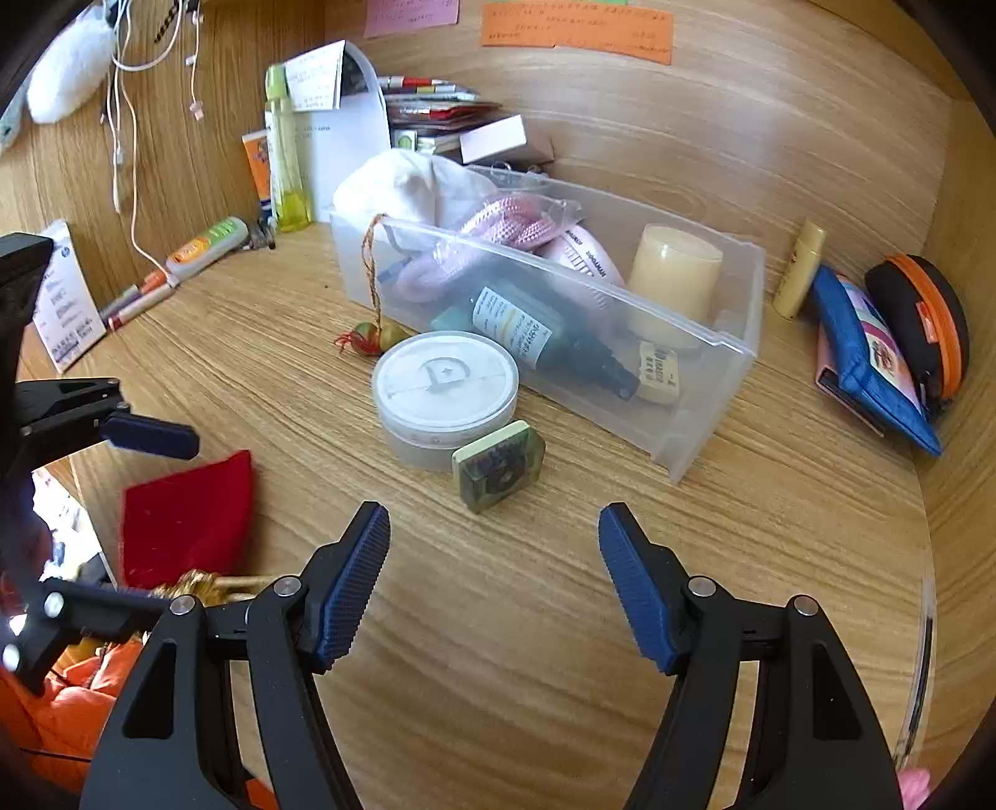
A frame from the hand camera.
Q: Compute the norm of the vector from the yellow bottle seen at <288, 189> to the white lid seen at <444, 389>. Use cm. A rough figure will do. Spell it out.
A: thirty-eight centimetres
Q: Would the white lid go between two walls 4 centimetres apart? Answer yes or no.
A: no
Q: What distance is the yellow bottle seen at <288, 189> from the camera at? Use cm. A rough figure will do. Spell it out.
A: thirty-five centimetres
